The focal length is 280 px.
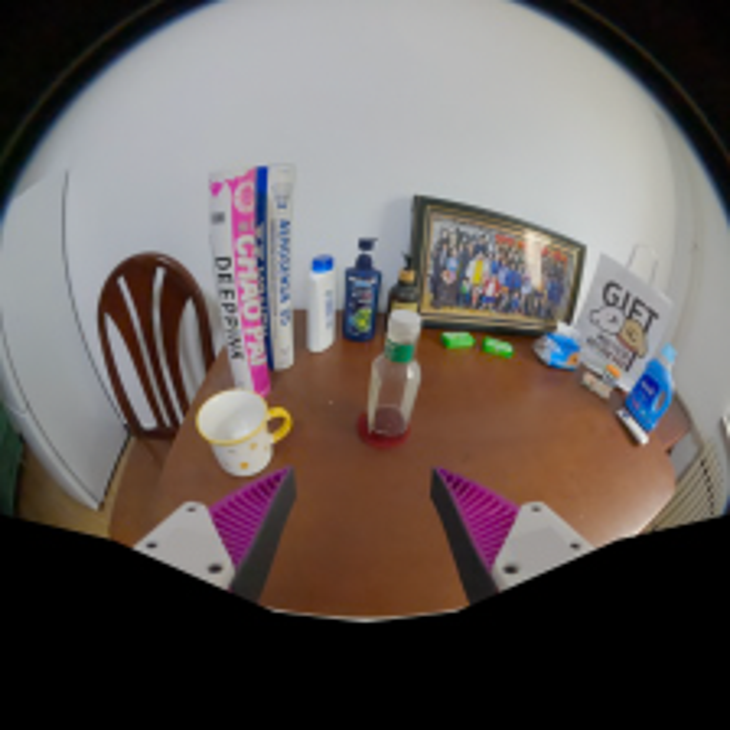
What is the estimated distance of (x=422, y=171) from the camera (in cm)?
59.1

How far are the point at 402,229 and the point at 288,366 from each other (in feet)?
1.476

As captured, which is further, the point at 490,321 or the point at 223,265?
the point at 490,321

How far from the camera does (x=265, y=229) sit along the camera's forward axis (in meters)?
0.391

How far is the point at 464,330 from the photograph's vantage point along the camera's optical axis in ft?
2.489

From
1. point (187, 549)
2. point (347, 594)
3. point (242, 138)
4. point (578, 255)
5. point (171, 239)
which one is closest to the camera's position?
point (187, 549)

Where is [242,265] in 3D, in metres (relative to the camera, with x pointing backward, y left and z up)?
(-0.342, 0.167, 0.132)

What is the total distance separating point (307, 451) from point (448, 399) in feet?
0.925

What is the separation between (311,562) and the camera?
0.895ft

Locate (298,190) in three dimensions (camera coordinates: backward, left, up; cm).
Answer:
(-59.6, 17.0, 42.8)

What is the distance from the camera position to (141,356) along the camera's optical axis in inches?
24.61

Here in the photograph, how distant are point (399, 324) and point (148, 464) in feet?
2.903

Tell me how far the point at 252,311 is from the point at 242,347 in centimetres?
5.9

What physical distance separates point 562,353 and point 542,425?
11.47 inches

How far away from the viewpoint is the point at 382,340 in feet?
2.238

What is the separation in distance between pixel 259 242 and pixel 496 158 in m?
0.669

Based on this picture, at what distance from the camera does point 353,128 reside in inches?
20.17

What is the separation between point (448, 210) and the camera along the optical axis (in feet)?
2.006

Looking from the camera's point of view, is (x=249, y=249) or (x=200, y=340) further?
(x=200, y=340)

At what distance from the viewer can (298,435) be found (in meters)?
0.434

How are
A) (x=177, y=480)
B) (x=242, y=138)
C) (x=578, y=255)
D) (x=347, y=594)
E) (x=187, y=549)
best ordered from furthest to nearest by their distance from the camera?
(x=578, y=255), (x=242, y=138), (x=177, y=480), (x=347, y=594), (x=187, y=549)

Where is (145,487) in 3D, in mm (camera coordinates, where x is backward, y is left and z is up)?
(-582, 662, -369)

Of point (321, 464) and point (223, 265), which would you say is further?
point (321, 464)
